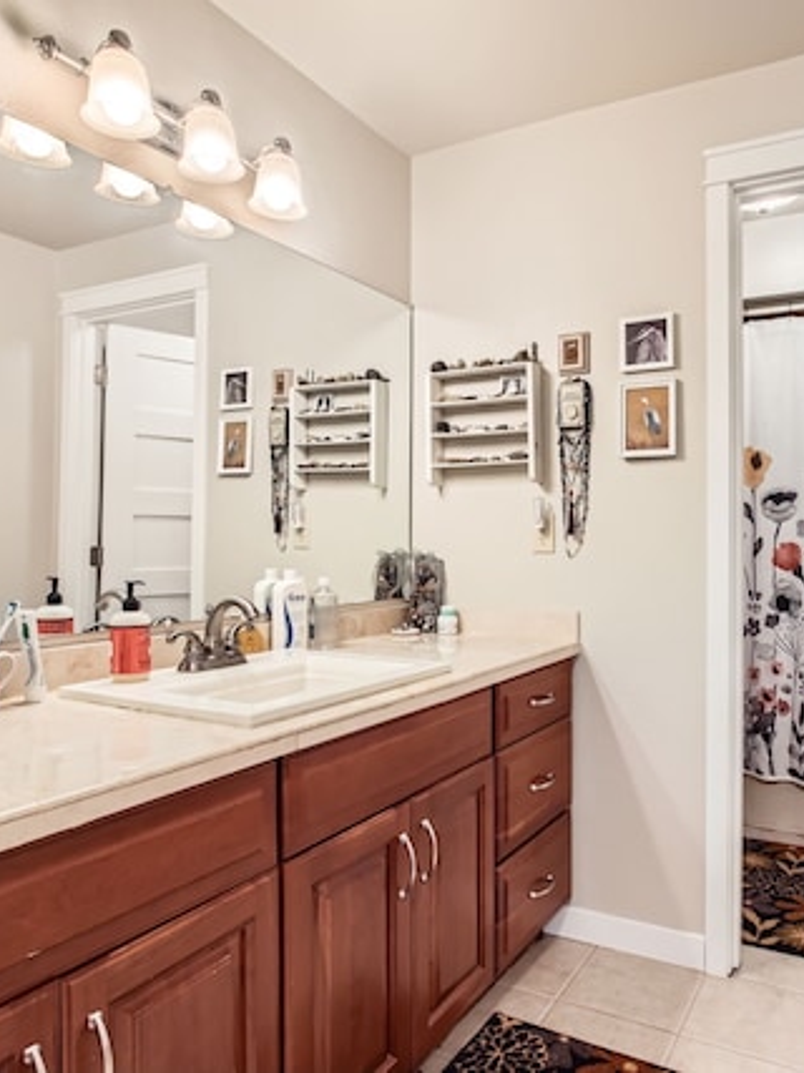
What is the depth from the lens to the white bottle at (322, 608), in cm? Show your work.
Opposite edges: (324, 576), (325, 648)
Actual size parallel to the image plane ≈ 20.5 cm
Apparent size = √((325 - 324)² + (648 - 576)²) = 72 px
Focal length ≈ 780 px
Depth = focal length · actual size / apparent size = 780 · 20.5 / 72 = 222.1 cm
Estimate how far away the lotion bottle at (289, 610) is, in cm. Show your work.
Opposite edges: (289, 569), (289, 649)
Actual size parallel to the image plane ≈ 21.4 cm
Apparent size = 649 - 569 = 80 px
Depth = focal length · actual size / apparent size = 780 · 21.4 / 80 = 208.7 cm
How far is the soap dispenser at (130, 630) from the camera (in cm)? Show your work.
Opposite edges: (130, 580), (130, 681)
Actual size parallel to the image plane ≈ 21.7 cm
Apparent size = 681 - 580 = 101 px
Depth = focal length · actual size / apparent size = 780 · 21.7 / 101 = 167.6 cm
